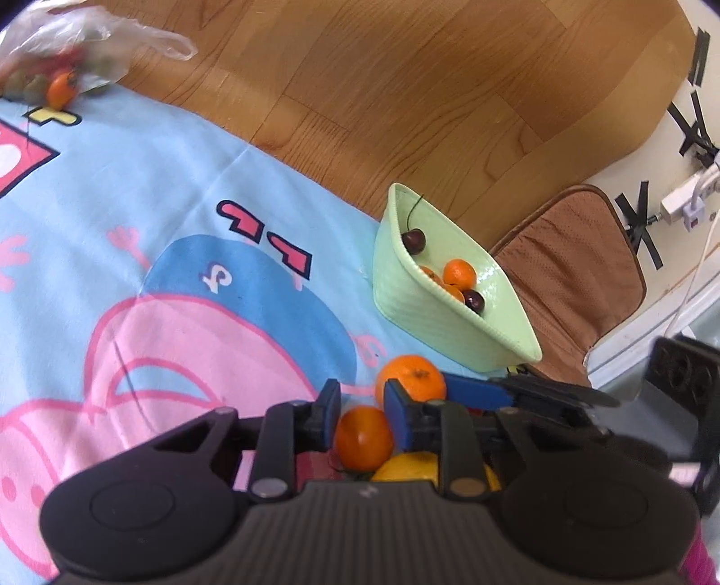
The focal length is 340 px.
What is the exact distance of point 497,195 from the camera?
40.0 centimetres

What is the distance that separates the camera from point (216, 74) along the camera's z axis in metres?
0.27

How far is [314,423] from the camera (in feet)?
0.34

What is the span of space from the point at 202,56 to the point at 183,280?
0.958 feet

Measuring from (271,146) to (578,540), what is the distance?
1.235 ft

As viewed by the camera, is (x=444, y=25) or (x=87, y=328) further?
(x=444, y=25)

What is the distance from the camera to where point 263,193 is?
0.25m

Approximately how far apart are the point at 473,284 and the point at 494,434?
0.28 m

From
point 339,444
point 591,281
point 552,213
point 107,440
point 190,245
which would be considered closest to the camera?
point 107,440

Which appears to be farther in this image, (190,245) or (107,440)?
(190,245)

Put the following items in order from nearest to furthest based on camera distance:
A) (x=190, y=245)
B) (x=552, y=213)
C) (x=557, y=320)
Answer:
1. (x=190, y=245)
2. (x=552, y=213)
3. (x=557, y=320)

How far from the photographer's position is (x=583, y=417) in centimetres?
16.9

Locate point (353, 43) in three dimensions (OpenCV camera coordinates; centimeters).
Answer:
(-1.5, -26.9, 26.1)

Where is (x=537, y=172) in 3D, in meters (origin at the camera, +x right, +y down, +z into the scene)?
(0.216, -0.176, 0.366)

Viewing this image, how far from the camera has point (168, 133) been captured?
0.718 ft

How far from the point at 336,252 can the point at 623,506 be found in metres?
0.25

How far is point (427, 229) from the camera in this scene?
362 millimetres

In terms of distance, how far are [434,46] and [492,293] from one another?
28.1 centimetres

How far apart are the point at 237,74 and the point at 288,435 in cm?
37.2

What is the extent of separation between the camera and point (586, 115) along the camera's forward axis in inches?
11.10

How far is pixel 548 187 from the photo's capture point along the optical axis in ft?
1.25

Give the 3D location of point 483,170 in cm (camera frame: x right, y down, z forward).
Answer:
(14.3, -17.3, 37.4)

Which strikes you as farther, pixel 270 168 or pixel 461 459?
pixel 270 168
